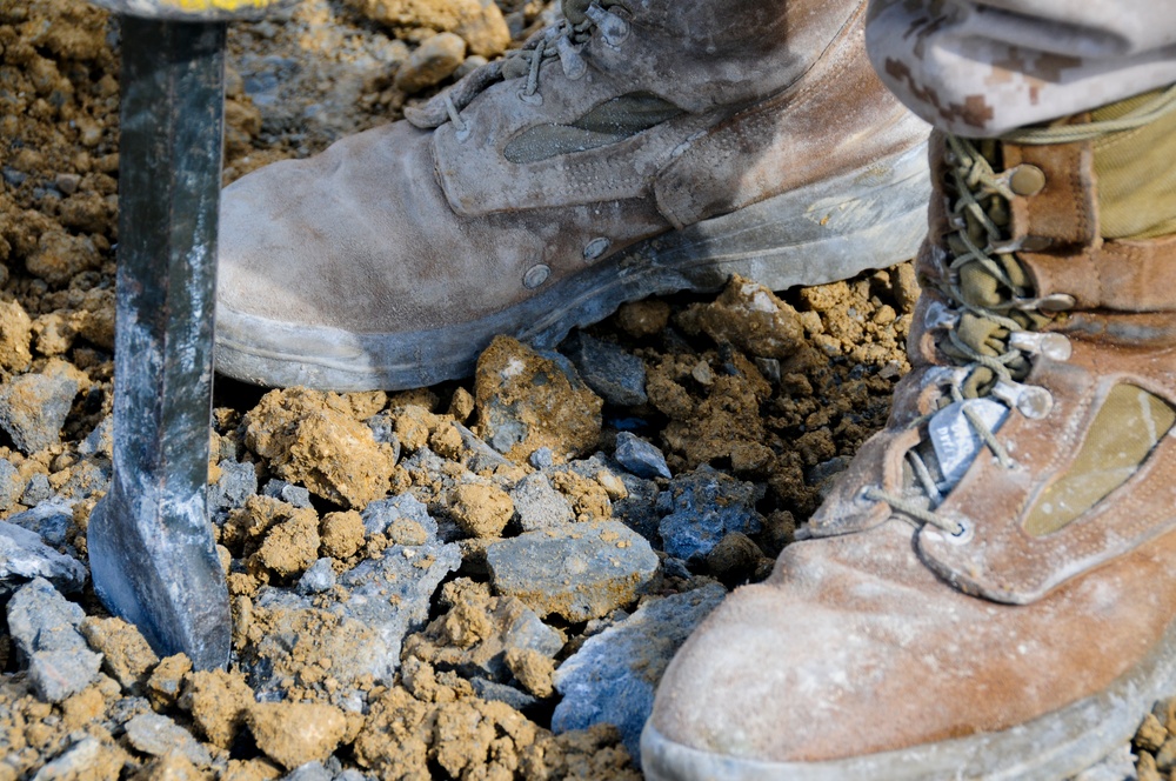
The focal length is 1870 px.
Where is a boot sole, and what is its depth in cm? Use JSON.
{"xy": [628, 274], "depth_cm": 80.9}
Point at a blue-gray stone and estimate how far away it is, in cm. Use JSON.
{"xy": [627, 666], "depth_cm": 62.1}
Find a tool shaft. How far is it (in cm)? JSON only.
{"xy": [164, 346], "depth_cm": 59.1}
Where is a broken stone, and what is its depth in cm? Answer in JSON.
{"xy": [573, 568], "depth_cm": 66.1}
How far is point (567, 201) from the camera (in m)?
0.78
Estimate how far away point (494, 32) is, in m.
0.98
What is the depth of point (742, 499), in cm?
72.0
